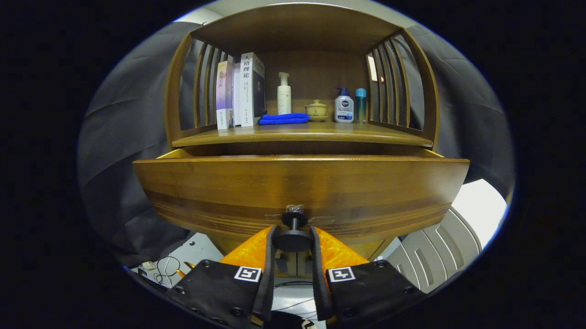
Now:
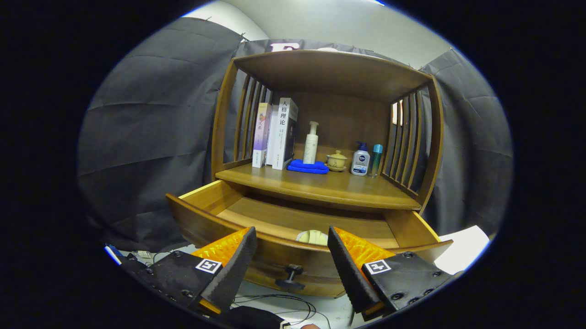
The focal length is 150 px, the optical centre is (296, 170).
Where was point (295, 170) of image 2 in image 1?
[269, 123]
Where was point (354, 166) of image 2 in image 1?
[338, 113]
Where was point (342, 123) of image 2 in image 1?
[315, 75]
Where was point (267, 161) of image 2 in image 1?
[235, 122]
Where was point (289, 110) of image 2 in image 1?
[252, 63]
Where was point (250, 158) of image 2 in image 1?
[215, 123]
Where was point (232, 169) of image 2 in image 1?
[193, 135]
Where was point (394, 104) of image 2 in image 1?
[369, 54]
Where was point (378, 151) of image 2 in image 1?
[361, 95]
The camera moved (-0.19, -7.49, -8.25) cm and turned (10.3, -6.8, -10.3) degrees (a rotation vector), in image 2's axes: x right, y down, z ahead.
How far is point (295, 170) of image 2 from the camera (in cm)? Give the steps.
Same point in image 1: (269, 123)
Lens distortion: too large to triangulate
Depth by eye ≈ 48.7 cm
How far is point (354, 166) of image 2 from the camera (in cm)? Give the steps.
Same point in image 1: (338, 113)
Lens distortion: too large to triangulate
Depth by eye ≈ 53.0 cm
